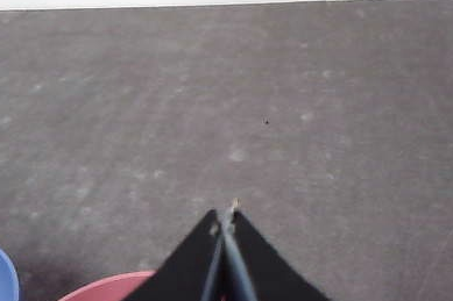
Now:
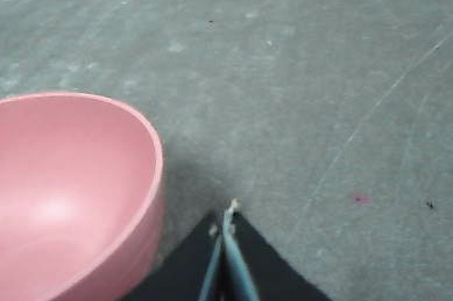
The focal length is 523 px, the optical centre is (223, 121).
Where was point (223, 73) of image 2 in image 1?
[286, 194]
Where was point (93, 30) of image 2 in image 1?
[153, 127]
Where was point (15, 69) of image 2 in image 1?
[84, 173]
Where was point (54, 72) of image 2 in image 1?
[122, 180]
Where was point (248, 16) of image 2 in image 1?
[303, 119]
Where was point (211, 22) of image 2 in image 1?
[267, 124]
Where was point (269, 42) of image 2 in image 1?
[328, 155]
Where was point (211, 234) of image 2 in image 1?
on the gripper
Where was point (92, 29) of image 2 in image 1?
[152, 125]
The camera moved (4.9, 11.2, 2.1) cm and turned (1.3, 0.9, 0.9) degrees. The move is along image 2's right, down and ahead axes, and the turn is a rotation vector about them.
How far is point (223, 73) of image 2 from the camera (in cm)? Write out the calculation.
Match in image 1: (286, 194)
Lens distortion: small
Without the rotation = (286, 194) rotated by (-1.3, -0.9, -0.9) degrees = (279, 205)
Shift in y = 205 - 73 = 132 px
Pixels from centre = 205 - 121 = 84 px
Depth = (focal length * move down - pixels from centre * move ahead) / shift = (523 * 11.2 - 84 * 2.1) / 132 = (5857.6 - 176.4) / 132 = 5681.2 / 132 = 43.0 cm
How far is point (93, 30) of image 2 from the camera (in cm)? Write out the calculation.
Match in image 1: (153, 127)
Lens distortion: small
Without the rotation = (153, 127) rotated by (-1.3, -0.9, -0.9) degrees = (145, 140)
Shift in y = 140 - 30 = 110 px
Pixels from centre = 140 - 121 = 19 px
Depth = (focal length * move down - pixels from centre * move ahead) / shift = (523 * 11.2 - 19 * 2.1) / 110 = (5857.6 - 39.9) / 110 = 5817.7 / 110 = 52.9 cm
